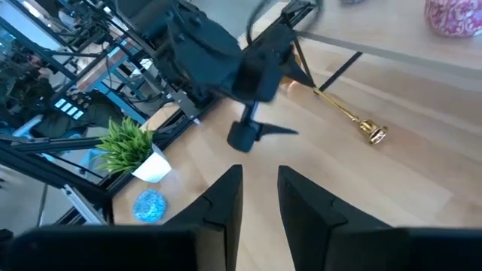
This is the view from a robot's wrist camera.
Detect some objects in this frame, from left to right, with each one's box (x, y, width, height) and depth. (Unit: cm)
green potted plant: [97, 118, 75, 65]; 47.9 cm
blue round object: [133, 189, 33, 34]; 46.8 cm

